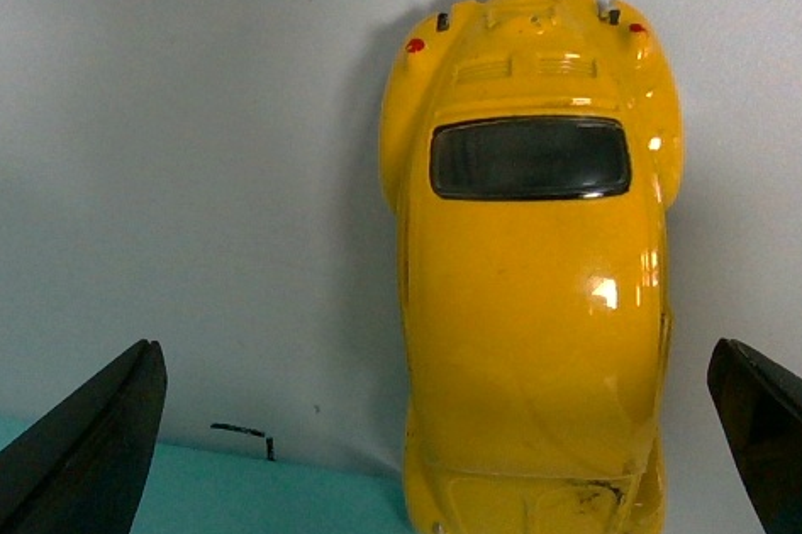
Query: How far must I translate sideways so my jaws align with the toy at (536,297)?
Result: 1.2 centimeters to the right or so.
